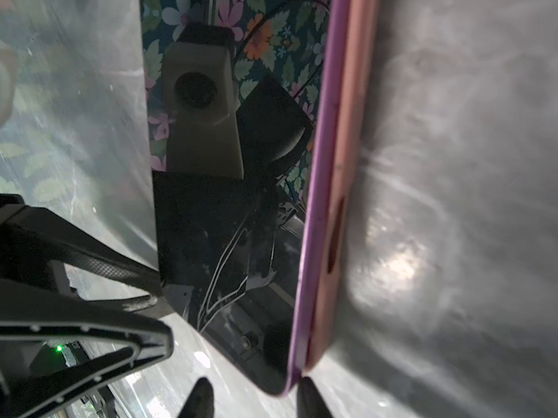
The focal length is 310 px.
[request] Sideways distance, fingertips to the pink-cased phone located at (321, 331)? Reply in plain English.
[reply] Lining my fingers up with the pink-cased phone located at (321, 331) takes a sideways move of 0.024 m to the right.
[request] Robot, how far forward along the gripper's pointing direction is the pink-cased phone located at (321, 331) from your fingertips? Reply in plain English.
[reply] Moving straight along its axis, the tool tip reaches the level of the pink-cased phone located at (321, 331) after 0.009 m.
[request] Looking through the gripper camera, what's the vertical distance between the gripper's aim line and the pink-cased phone located at (321, 331)? Reply in plain English.
[reply] From the hand camera's perspective, the pink-cased phone located at (321, 331) is offset from the gripper centerline by 0.014 m up.
